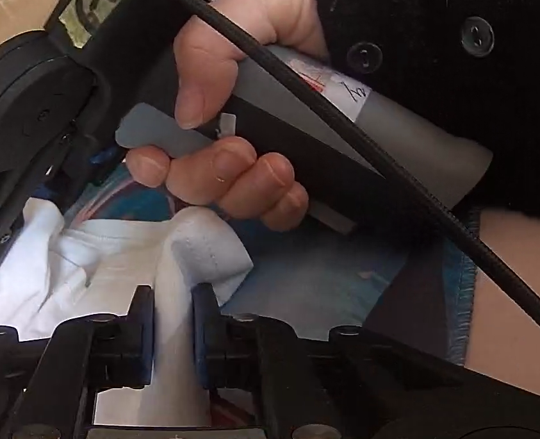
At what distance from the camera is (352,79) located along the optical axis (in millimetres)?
144

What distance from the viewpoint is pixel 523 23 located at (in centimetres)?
12.0

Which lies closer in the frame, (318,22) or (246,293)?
(318,22)

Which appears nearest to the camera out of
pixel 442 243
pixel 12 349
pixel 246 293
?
pixel 12 349

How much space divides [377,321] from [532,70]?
0.089 m

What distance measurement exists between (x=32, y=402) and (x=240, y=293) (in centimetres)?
11.1

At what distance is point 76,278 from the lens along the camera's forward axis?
21.1 centimetres

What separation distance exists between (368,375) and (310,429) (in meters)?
0.020

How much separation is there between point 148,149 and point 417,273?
0.103 metres

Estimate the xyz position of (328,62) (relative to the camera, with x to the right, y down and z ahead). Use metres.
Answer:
(0.020, -0.049, 0.146)

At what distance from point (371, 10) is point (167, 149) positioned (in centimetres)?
8.6

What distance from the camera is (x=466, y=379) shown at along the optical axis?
0.078 meters

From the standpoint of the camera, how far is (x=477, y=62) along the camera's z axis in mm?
130

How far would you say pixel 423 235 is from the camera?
15.6 cm

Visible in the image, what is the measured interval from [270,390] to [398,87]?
101mm

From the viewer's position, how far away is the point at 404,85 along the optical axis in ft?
0.457

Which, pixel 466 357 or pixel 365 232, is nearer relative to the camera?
pixel 466 357

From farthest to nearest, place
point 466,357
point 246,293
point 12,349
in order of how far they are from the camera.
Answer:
1. point 246,293
2. point 466,357
3. point 12,349

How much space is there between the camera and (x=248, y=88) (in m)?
0.141

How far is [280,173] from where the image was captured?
14.8cm

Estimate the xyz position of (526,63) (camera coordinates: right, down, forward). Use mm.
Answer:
(80, -44, 124)

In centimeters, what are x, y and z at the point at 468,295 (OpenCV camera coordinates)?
(6.1, 2.3, 13.5)

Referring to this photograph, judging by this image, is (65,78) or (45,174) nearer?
(65,78)
